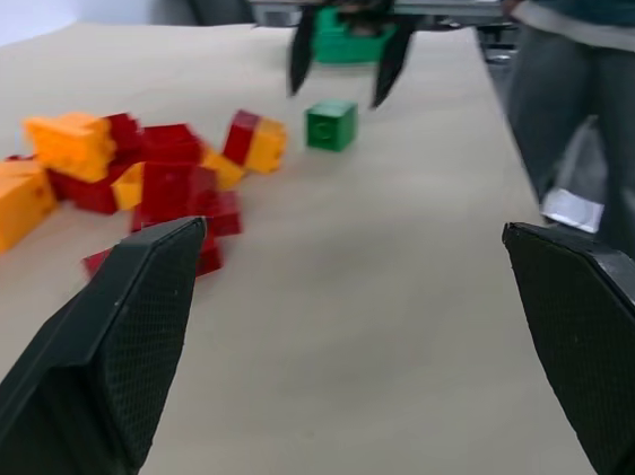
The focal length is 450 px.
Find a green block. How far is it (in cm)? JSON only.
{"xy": [330, 119], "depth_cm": 33.8}
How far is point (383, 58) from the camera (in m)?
0.358
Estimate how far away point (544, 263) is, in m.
0.084
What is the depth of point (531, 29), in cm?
89.2
